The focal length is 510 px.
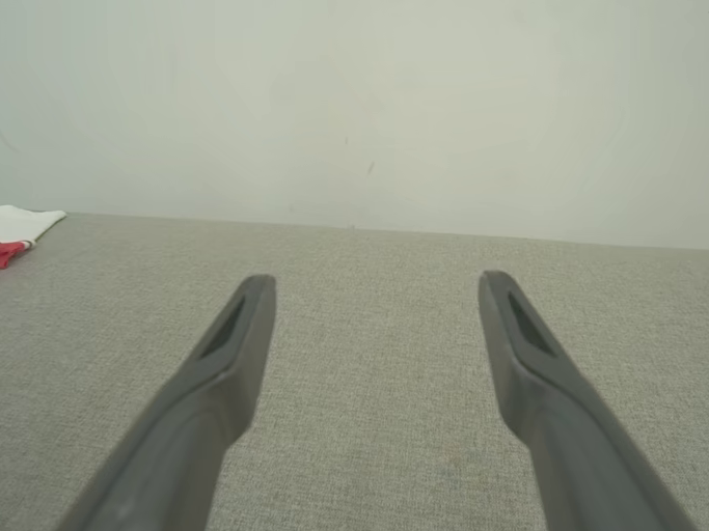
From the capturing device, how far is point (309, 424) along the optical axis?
264 millimetres

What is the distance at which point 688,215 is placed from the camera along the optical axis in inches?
24.06

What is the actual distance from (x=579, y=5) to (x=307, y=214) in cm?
43.5

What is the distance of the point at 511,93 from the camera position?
595 millimetres

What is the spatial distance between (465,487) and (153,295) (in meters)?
0.25

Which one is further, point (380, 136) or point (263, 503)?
point (380, 136)

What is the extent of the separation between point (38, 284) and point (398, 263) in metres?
0.27

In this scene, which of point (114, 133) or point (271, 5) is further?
point (114, 133)

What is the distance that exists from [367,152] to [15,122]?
54.6 cm

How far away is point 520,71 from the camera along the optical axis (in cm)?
58.2

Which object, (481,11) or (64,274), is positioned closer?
(64,274)

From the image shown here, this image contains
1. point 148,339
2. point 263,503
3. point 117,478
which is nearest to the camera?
point 117,478

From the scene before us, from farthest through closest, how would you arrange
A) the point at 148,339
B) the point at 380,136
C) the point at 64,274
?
the point at 380,136
the point at 64,274
the point at 148,339

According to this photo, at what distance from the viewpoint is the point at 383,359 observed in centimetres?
30.3

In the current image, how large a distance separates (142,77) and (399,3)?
36.5 cm

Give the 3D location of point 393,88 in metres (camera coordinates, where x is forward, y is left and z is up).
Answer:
(0.626, -0.050, 0.222)

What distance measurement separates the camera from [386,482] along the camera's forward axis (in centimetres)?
23.4

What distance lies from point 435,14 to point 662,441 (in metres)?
0.51

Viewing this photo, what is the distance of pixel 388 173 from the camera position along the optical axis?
26.78 inches

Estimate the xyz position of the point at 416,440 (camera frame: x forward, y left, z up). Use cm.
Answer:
(25.3, -3.1, -8.5)

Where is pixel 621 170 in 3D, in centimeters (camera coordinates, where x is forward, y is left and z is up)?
(60.7, -33.4, 11.8)

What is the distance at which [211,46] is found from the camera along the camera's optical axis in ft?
2.16

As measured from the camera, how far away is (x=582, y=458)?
0.221 feet
